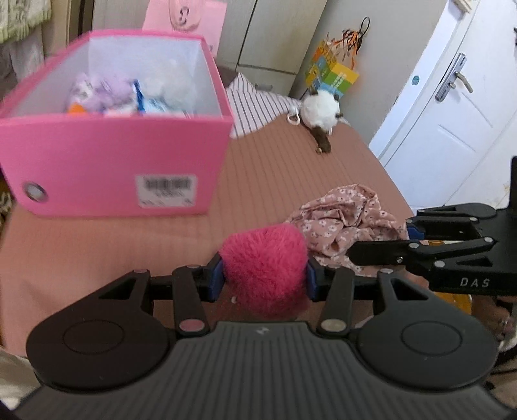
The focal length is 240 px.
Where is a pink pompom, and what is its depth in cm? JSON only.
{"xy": [265, 271], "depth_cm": 12.4}
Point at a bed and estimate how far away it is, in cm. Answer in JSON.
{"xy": [274, 167], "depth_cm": 32.1}
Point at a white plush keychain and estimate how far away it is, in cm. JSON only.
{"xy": [320, 111], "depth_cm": 40.4}
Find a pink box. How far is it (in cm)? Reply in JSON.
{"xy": [122, 154], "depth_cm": 14.7}
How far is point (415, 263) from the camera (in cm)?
12.8
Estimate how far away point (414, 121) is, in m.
0.720
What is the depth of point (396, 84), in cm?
63.7
